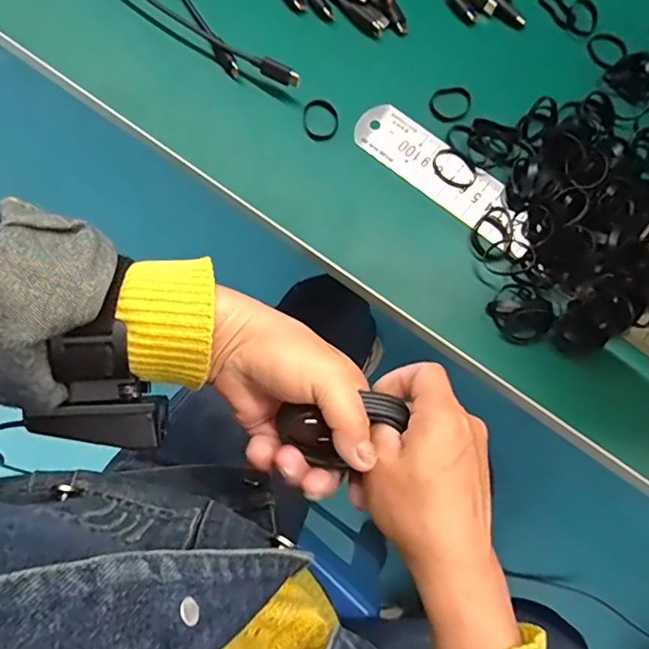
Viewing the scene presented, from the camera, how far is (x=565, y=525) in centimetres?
98.3

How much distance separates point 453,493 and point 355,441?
0.05 m

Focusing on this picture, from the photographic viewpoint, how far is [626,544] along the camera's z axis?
923mm

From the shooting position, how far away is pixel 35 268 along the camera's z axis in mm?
232

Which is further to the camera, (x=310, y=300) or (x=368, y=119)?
(x=310, y=300)

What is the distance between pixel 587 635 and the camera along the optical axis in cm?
93.7

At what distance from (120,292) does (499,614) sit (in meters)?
0.24

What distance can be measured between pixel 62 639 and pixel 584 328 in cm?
28.3

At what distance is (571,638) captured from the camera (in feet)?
1.86

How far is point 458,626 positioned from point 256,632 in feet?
0.31

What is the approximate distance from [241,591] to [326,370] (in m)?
0.10

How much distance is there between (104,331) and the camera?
0.832 feet

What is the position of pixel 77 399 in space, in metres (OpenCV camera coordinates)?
(-0.129, 0.039, 0.276)

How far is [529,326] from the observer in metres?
0.31

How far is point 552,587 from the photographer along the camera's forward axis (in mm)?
980

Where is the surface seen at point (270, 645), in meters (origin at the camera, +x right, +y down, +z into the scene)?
(-0.026, 0.152, 0.252)

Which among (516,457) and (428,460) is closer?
(428,460)

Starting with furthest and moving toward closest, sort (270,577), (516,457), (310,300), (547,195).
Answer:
1. (516,457)
2. (310,300)
3. (547,195)
4. (270,577)

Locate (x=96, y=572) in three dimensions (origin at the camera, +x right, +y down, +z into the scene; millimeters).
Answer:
(-63, 68, 145)

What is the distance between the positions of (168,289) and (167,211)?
1295 millimetres

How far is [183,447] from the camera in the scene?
17.77 inches

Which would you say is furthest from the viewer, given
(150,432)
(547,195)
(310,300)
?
(310,300)

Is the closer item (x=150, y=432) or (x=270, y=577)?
(x=270, y=577)
